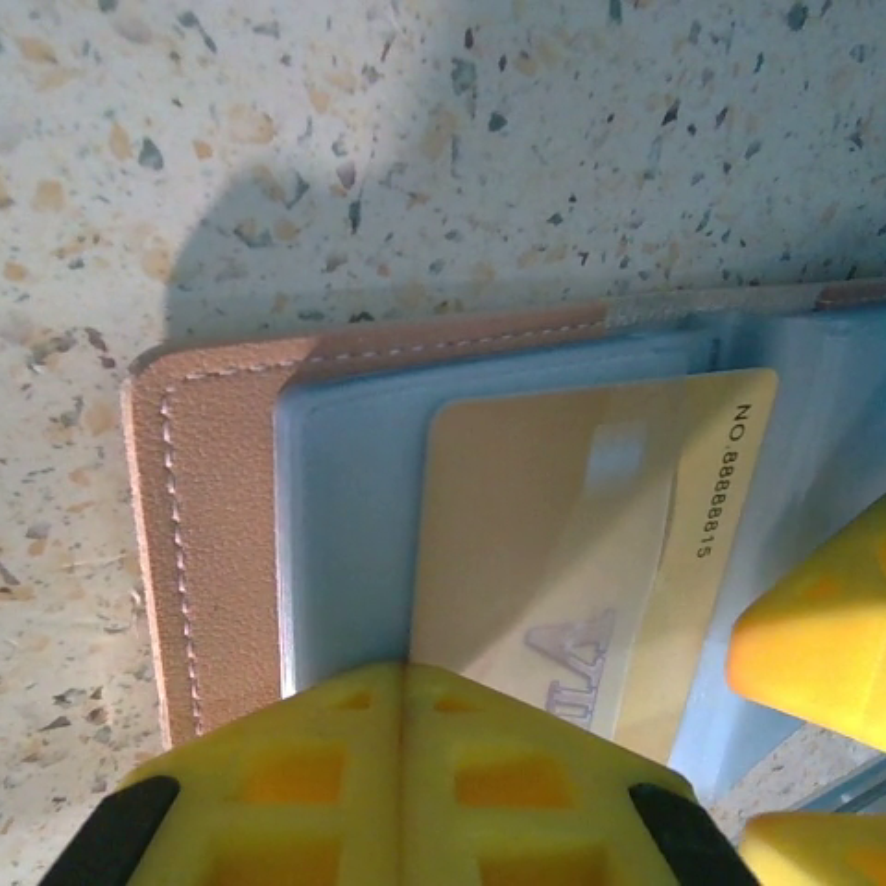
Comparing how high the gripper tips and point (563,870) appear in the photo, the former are higher.
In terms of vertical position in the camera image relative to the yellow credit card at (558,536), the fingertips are further down.
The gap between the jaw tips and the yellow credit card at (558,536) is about 3.0 centimeters.
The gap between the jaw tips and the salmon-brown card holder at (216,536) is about 3.5 centimeters.
